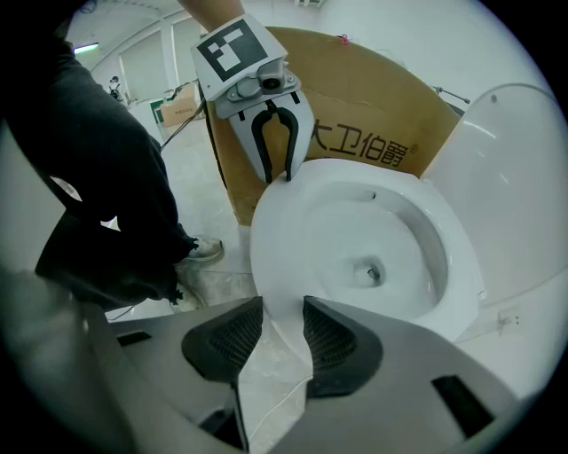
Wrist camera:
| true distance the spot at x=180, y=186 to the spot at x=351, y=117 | 39.2 in |
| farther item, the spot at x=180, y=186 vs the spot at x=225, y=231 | the spot at x=180, y=186 |
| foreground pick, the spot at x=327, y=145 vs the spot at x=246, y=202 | the spot at x=327, y=145 |
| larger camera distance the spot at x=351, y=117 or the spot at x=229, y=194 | the spot at x=229, y=194 |
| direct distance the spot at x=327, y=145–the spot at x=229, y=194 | 13.1 in |
